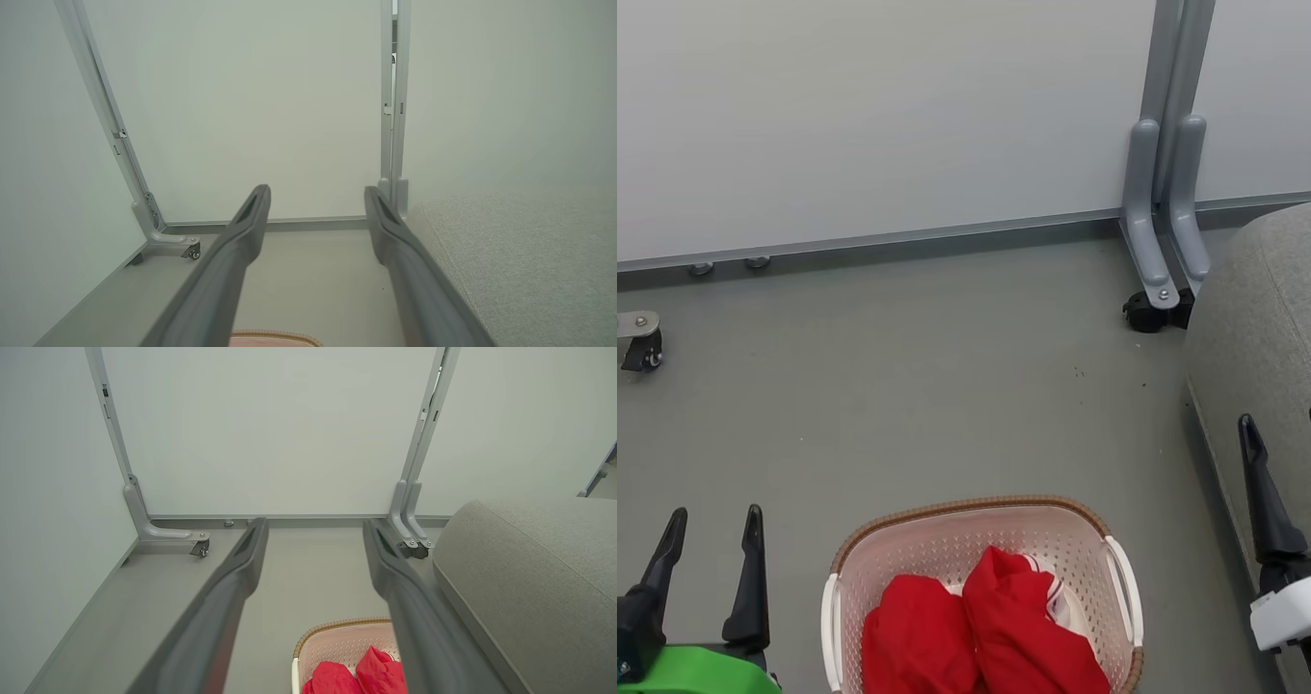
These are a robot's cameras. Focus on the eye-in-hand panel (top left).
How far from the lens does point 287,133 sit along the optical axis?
84.4cm

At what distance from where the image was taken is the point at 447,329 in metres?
0.05

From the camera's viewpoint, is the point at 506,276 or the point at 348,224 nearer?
the point at 506,276

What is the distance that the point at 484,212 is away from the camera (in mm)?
410

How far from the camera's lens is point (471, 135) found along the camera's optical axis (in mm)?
770

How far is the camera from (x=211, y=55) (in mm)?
769

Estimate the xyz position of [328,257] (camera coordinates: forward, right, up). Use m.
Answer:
(0.852, 0.077, -0.307)

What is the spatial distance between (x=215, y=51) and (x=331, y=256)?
80.3 cm

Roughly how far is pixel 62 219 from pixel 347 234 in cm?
91.4

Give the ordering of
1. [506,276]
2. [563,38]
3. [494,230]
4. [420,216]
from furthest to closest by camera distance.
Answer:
[563,38] > [420,216] > [494,230] > [506,276]

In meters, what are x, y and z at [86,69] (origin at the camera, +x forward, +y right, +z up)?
(0.723, -0.706, 0.331)

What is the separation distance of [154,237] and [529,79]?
140.3 centimetres

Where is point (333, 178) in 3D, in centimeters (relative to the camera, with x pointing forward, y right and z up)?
(89.2, 9.7, -2.2)

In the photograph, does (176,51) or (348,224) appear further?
(348,224)

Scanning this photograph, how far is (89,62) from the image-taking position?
0.75 metres

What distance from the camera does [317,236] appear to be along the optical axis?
0.97 meters

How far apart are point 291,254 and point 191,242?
39.5 centimetres

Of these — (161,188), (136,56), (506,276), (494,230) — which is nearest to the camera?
(506,276)

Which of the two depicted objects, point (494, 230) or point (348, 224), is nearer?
point (494, 230)

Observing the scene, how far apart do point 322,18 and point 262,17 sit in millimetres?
184

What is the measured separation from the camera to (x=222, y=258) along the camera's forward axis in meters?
0.07

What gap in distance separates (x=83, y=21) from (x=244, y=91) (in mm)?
565

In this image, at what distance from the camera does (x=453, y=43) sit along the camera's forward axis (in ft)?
2.24
